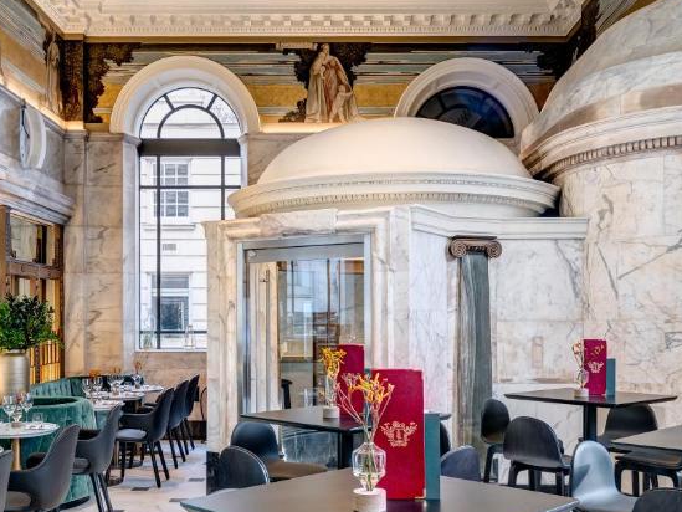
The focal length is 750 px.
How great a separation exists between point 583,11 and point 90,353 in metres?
7.82

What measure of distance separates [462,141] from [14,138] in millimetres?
4935

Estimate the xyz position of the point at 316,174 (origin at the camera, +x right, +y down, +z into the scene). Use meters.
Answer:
(-0.22, -0.71, 6.65)

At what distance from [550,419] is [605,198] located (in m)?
1.91

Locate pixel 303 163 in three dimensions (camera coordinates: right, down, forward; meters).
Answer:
(-0.34, -0.84, 6.93)

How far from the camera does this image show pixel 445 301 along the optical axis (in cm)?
603

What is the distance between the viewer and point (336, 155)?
6.75 metres

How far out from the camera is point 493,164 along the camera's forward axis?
699 centimetres

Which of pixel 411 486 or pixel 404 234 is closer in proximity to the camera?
pixel 411 486

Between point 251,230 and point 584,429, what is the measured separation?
119 inches

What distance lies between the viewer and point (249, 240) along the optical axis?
6.27 m

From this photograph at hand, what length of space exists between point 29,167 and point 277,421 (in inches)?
226

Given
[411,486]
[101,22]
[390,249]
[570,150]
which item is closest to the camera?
[411,486]

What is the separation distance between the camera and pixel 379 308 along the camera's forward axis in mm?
5542

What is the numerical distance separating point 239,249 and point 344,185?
1.06 m

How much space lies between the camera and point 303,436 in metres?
5.76

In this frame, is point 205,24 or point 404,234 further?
point 205,24

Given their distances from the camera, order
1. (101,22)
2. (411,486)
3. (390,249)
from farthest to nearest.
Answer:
(101,22)
(390,249)
(411,486)

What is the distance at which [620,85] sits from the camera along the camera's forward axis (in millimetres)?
6368

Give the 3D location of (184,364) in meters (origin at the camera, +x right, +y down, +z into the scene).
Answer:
(-2.15, 1.50, 10.12)

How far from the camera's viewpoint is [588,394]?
4967 millimetres

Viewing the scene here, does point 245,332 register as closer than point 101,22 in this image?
Yes

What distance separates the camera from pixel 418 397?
250 cm
